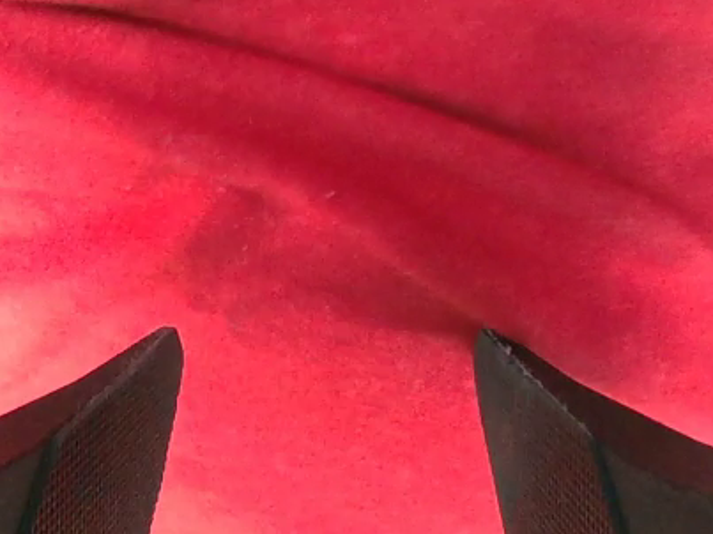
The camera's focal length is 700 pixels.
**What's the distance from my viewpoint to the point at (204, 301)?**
0.158m.

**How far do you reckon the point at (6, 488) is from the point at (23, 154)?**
0.093m.

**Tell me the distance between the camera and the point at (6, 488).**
0.071m.

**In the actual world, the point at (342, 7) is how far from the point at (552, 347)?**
0.082m.

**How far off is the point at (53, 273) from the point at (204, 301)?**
0.038m.

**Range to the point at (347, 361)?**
0.160m.

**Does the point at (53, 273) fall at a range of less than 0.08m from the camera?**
No.

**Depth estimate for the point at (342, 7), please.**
0.116m.

